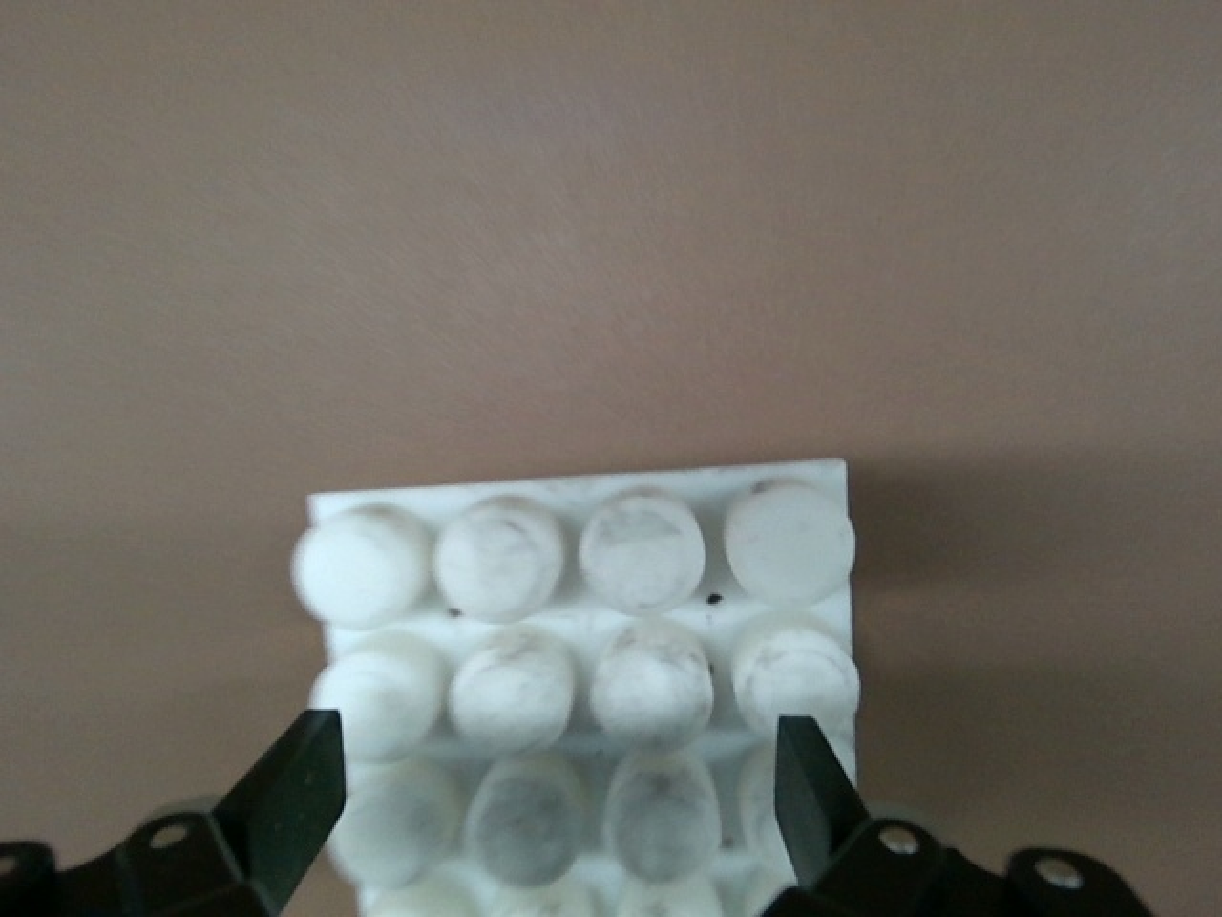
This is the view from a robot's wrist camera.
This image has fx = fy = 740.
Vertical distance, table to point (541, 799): 1.4 in
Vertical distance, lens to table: 7.2 in
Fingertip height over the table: 1.1 in
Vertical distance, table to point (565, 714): 1.1 in
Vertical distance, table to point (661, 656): 1.1 in
